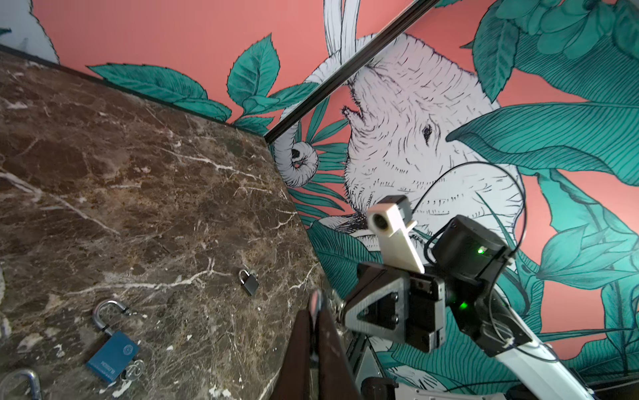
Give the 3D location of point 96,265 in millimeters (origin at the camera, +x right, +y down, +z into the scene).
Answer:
(-282, 89, 292)

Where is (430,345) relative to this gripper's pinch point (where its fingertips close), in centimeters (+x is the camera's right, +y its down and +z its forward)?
(11.7, 8.9, 12.6)

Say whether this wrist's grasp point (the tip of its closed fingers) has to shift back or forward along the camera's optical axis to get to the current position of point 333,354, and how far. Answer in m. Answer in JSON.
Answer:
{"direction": "back", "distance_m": 0.026}

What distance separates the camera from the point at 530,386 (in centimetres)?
29.2

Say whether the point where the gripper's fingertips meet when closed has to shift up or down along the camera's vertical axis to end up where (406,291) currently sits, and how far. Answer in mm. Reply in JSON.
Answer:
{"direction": "down", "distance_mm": 48}

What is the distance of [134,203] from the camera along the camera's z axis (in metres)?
0.365

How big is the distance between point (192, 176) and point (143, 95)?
0.191 meters

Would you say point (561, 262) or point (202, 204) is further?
point (561, 262)

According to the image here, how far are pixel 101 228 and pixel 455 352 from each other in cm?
88.2

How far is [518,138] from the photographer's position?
57.9cm

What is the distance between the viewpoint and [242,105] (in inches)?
27.88

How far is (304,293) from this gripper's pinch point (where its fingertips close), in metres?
0.551

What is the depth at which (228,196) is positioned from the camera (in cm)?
54.8

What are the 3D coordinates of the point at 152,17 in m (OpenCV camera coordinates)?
(-0.293, -0.298, 0.408)

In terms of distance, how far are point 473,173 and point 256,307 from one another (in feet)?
2.123

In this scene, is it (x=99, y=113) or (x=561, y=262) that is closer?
(x=99, y=113)

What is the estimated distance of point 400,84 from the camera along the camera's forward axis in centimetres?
70.8

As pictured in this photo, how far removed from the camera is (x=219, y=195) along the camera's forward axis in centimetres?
52.4

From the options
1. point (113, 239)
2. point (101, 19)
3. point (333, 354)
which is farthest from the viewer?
point (101, 19)

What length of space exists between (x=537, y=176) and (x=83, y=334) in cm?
90.4

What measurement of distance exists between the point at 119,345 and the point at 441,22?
961 mm

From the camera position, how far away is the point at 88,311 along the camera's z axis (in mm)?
267

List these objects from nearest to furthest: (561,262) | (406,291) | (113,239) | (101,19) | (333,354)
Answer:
(333,354) < (406,291) < (113,239) < (101,19) < (561,262)

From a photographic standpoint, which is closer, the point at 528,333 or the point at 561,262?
the point at 528,333

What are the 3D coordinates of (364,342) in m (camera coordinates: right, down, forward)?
(0.170, 0.458, 0.733)

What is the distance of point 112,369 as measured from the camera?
0.823 feet

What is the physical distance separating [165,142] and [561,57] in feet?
3.079
